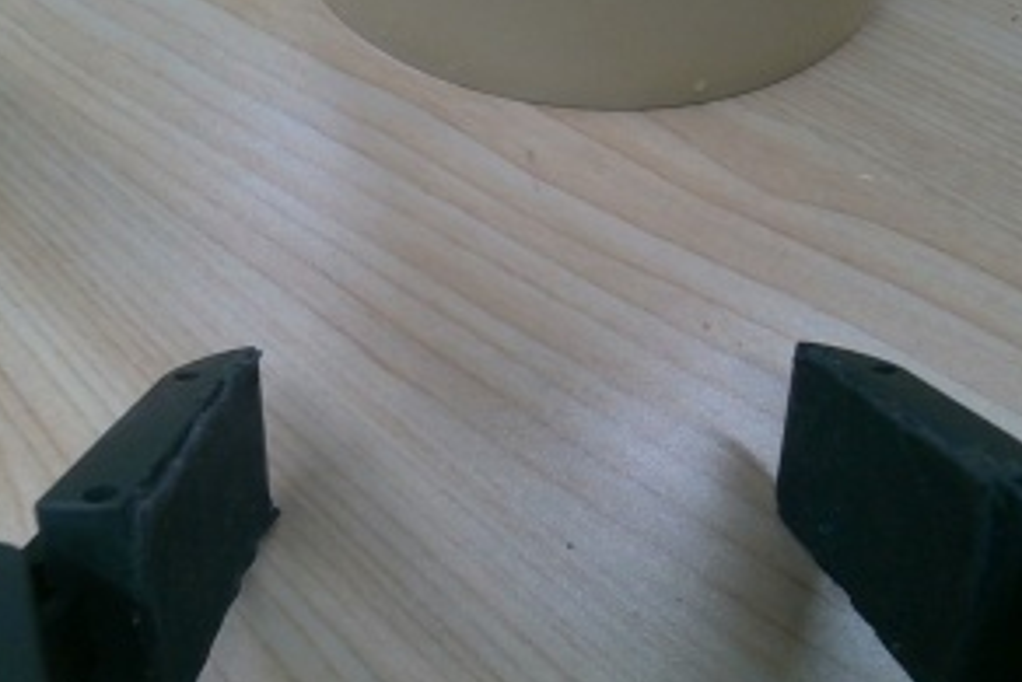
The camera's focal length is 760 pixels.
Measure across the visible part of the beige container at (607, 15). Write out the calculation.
Physical size: about 10.2 cm
Edges: (337, 13), (866, 13)
Apparent size = 866 - 337 = 529 px
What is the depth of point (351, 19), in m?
0.151
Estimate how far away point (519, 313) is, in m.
0.120
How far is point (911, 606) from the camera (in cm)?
6.7
